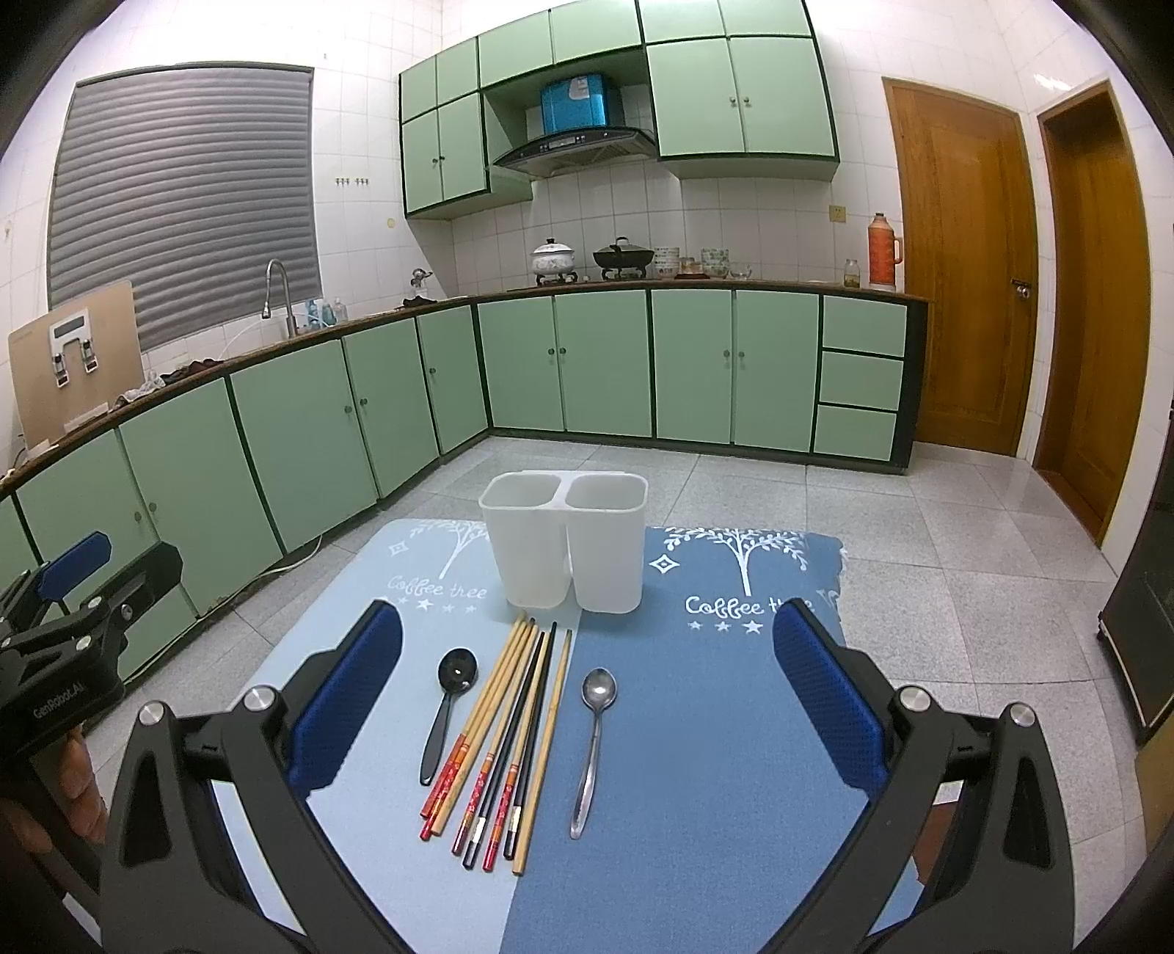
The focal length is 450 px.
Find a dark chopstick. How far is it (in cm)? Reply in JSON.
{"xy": [532, 737], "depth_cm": 30.7}
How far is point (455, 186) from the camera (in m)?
2.027
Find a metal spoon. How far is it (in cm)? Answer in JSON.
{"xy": [596, 684], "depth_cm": 35.2}
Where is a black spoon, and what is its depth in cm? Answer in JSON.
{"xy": [458, 667], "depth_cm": 36.6}
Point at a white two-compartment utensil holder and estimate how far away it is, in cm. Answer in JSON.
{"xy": [556, 525], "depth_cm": 40.1}
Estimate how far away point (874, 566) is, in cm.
119.1
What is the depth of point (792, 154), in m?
1.369
